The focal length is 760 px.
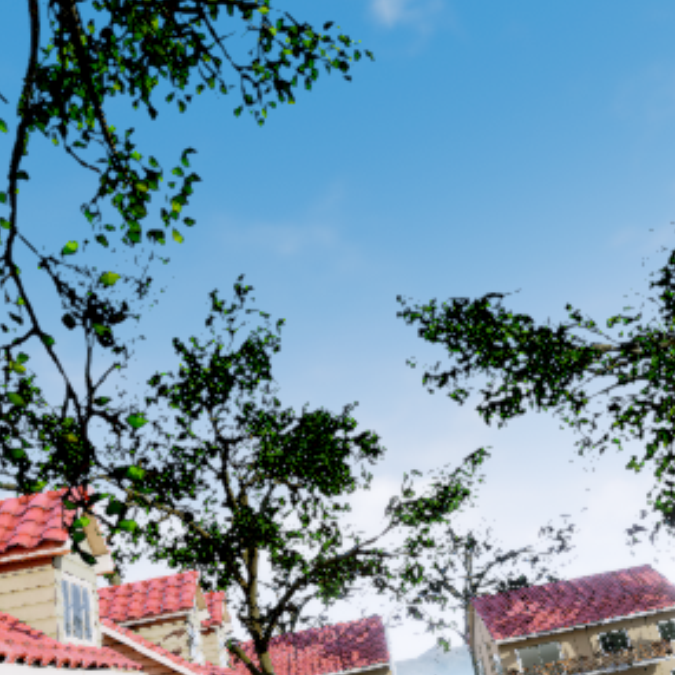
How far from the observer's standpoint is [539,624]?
154ft

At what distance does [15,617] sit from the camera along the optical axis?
11.3 metres

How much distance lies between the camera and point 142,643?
64.8 feet

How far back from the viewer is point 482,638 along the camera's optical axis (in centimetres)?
5103

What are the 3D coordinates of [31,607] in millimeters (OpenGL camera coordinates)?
(-4686, -4239, -11329)

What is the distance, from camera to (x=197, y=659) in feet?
69.8

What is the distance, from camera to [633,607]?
154 ft

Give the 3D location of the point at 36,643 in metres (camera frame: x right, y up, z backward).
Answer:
(-4.06, -4.20, -9.89)

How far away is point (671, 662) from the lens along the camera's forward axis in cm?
4555

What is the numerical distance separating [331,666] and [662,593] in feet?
74.5

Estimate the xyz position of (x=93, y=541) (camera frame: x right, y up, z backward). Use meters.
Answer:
(-4.42, -3.82, -13.51)

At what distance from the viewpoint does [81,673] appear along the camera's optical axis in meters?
10.4

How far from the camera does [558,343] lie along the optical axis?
48.7 feet
